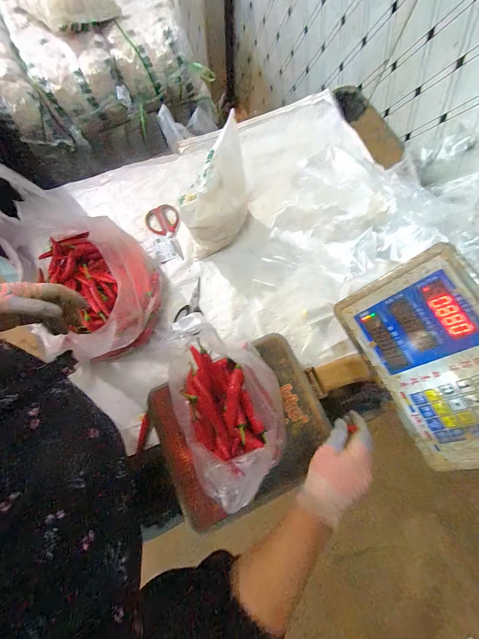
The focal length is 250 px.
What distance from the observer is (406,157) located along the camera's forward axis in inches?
27.90

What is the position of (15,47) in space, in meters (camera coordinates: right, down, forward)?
(-0.679, -0.823, 0.748)

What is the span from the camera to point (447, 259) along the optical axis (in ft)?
0.89

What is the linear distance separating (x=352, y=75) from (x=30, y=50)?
1045 millimetres

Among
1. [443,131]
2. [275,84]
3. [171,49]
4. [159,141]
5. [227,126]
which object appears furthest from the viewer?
[275,84]

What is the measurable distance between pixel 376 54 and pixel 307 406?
1.11m

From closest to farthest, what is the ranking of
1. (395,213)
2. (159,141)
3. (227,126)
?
1. (227,126)
2. (395,213)
3. (159,141)

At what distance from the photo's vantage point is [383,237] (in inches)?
25.83

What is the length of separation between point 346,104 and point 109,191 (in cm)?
91.5

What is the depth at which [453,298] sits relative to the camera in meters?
0.27

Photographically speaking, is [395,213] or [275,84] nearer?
[395,213]

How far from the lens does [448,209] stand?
0.64 meters

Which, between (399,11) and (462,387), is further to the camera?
(399,11)

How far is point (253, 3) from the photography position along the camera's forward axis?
1106 millimetres

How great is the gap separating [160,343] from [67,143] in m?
0.80

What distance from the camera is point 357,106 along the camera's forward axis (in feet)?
2.97

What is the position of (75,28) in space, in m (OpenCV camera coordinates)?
(-0.500, -0.889, 0.755)

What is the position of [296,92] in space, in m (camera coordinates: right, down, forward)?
(0.260, -1.035, 1.124)

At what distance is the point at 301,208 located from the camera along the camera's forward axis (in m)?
0.74

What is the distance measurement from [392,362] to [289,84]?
4.783ft

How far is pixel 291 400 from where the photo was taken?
531 mm

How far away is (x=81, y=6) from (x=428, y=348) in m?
1.29

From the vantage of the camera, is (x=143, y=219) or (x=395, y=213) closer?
(x=395, y=213)
